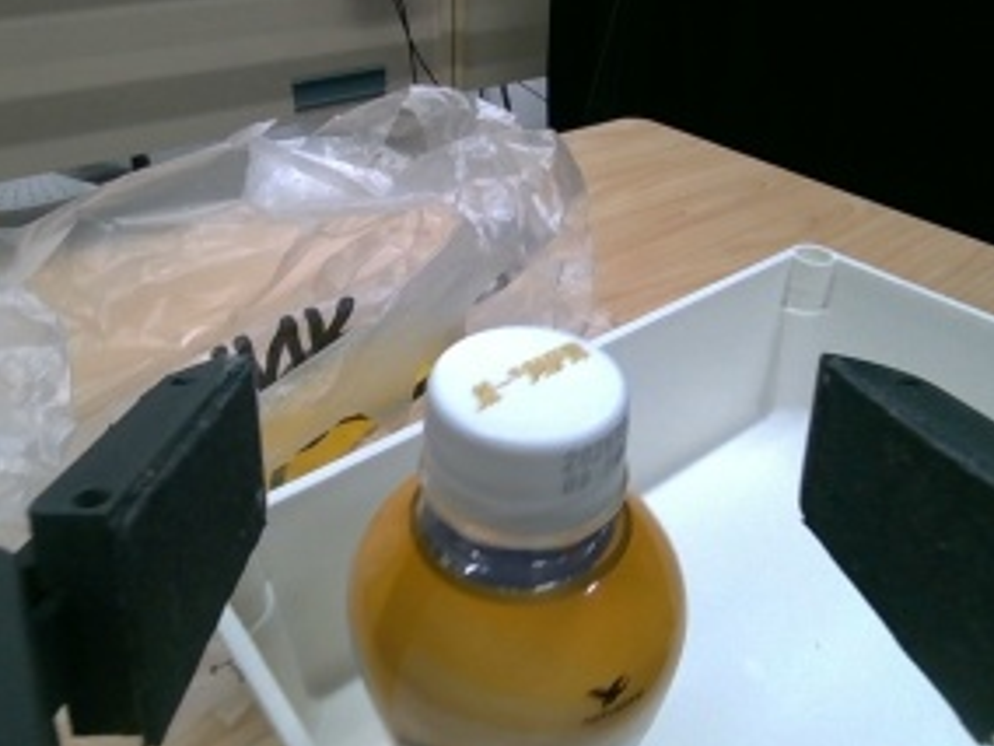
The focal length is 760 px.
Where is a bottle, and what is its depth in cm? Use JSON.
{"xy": [512, 597], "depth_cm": 11.4}
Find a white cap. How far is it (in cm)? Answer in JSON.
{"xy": [523, 390], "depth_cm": 10.8}
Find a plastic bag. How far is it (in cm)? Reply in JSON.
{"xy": [316, 250], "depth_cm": 34.2}
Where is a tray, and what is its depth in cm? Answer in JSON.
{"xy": [803, 698], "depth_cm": 24.5}
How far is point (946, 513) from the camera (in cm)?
7.5
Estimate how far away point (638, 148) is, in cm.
67.1
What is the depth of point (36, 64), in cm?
124.9
